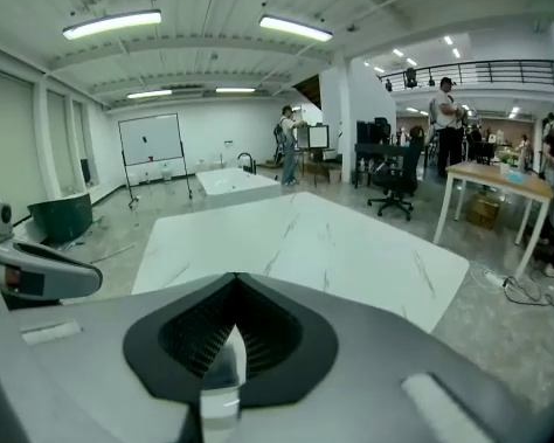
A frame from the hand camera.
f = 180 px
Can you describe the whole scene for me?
This is a wide-angle view of a large, white-walled indoor workspace, with part of a grey and black gripper filling the foreground. A white marble-patterned surface lies just beyond it, with a whiteboard on a stand at the back left and a wooden-topped table and black office chair to the right. A few people are standing around, and a railed upper level can be seen at the upper right.
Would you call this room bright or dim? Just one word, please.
Bright
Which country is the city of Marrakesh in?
Morocco
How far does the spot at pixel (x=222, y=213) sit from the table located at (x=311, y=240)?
Roughly 0.36 metres
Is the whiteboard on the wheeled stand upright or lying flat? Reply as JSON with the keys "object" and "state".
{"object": "whiteboard", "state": "upright"}
